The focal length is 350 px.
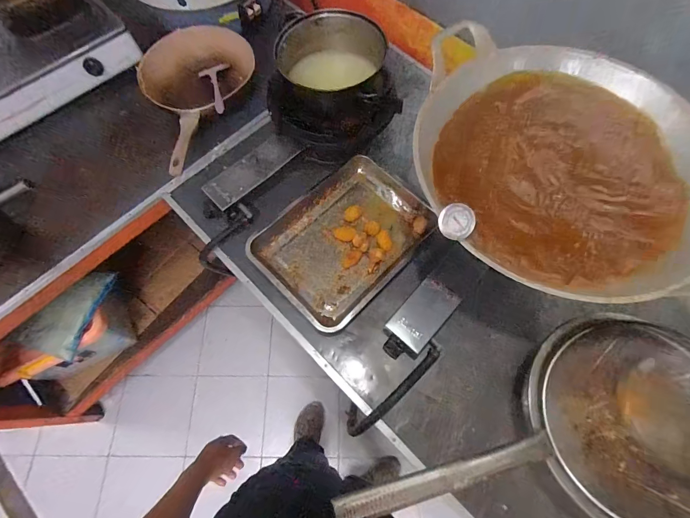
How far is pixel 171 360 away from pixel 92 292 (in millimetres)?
488

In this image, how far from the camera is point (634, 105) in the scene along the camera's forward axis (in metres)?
0.656

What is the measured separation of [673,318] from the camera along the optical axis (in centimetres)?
79.3

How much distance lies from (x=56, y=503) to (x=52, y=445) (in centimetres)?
21.2

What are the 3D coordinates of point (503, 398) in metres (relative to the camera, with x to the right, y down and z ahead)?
(0.314, 0.275, 0.696)

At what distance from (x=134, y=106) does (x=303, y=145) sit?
27.43 inches

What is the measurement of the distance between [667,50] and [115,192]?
1.517 meters

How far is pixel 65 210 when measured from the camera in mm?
955

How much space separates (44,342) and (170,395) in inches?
21.58

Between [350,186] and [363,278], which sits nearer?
[363,278]

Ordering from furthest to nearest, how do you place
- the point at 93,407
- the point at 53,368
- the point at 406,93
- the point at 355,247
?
1. the point at 93,407
2. the point at 53,368
3. the point at 406,93
4. the point at 355,247

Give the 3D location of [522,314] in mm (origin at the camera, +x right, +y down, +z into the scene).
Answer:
(365, 113, 723)

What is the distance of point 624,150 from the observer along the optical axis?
638mm

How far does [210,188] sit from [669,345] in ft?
3.025

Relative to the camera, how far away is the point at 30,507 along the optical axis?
1282 millimetres

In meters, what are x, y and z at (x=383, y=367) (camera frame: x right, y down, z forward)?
(0.078, 0.219, 0.715)

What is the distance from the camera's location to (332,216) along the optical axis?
0.847m

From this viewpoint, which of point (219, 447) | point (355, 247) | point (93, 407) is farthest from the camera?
point (93, 407)

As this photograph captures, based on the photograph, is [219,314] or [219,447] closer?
[219,447]

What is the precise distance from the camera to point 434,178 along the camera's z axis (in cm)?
62.7

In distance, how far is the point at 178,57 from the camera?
0.980 m

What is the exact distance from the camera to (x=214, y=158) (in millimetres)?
907

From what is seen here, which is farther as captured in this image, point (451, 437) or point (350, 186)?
point (350, 186)
